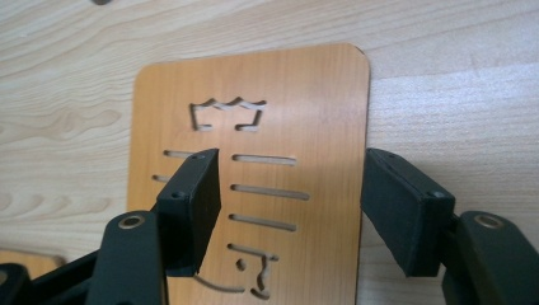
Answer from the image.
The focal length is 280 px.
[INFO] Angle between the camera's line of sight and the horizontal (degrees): 64°
